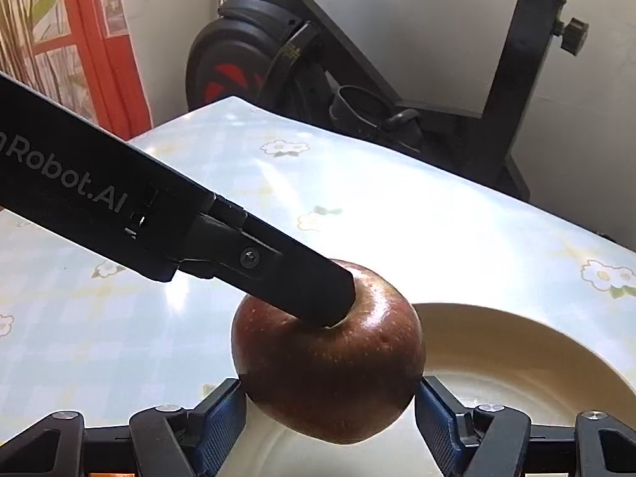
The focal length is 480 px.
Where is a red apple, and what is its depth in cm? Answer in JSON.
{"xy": [343, 381], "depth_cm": 11.7}
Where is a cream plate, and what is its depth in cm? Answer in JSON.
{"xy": [491, 356], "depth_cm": 22.0}
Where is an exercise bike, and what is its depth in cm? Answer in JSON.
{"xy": [273, 50], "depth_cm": 84.7}
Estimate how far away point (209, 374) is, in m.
0.24
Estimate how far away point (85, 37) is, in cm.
65.1
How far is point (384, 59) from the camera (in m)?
1.04
